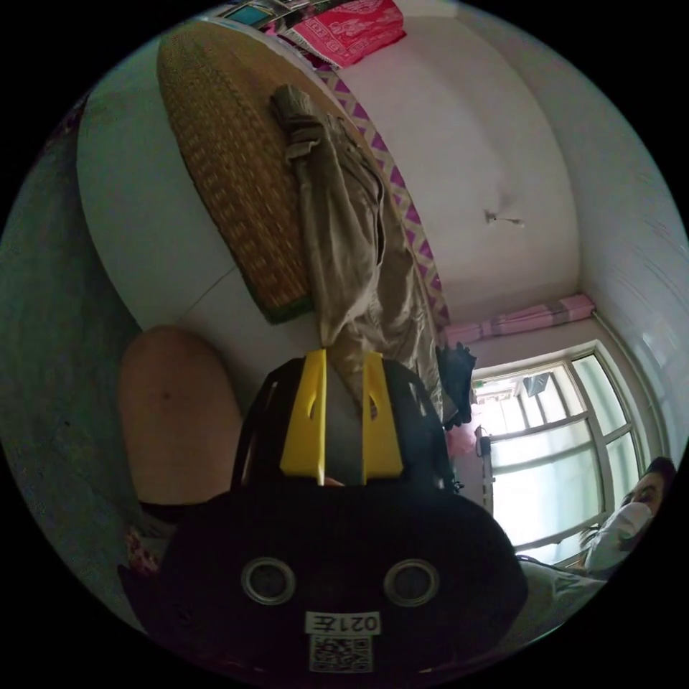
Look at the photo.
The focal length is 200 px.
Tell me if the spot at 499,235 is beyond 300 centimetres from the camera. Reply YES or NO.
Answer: NO
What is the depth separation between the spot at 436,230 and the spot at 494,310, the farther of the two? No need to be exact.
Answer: 42 centimetres
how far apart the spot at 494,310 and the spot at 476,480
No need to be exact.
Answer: 199 centimetres
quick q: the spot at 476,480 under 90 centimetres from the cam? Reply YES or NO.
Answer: NO
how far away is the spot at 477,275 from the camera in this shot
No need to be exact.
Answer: 195 centimetres
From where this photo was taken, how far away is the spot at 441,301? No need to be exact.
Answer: 226 centimetres
